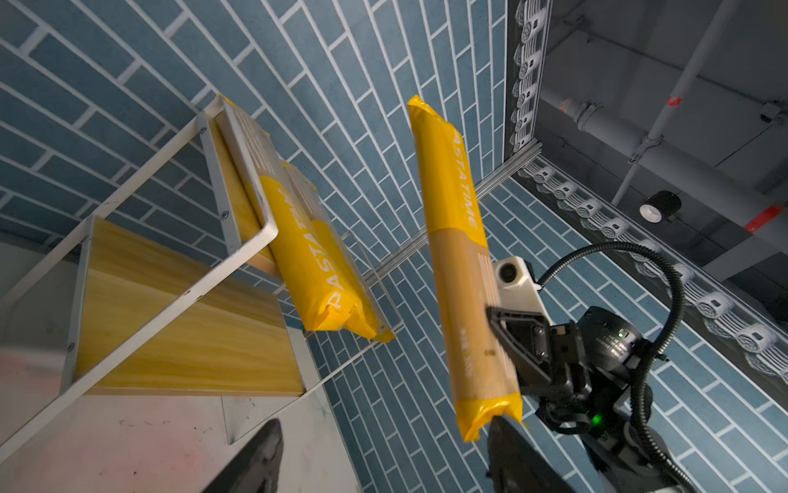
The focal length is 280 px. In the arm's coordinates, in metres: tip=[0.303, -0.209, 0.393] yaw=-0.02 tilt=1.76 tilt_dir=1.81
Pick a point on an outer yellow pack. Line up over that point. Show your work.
Outer yellow pack: pixel (485, 389)
Spot straight below the gripper: below the image
Gap right in the image ≈ 0.080 m
Gap up in the image ≈ 0.097 m
Image right, in the arm's axes = (cos(yaw), sin(yaw)) = (cos(-0.02), sin(-0.02)) = (1.000, -0.020)
Image up, in the arm's axes = (-sin(yaw), cos(yaw)) = (0.020, 1.000)
Move = gap right × image right + gap up × image up = 0.080 × (1.000, -0.020) + 0.097 × (0.020, 1.000) = (0.082, 0.095) m
Target = tip + move = (0.303, -0.209) + (0.082, 0.095) = (0.385, -0.114) m
Distance to move = √(0.082² + 0.095²) = 0.125 m
Lined up to begin with (within 0.02 m)? 0.125 ≥ 0.02, so no
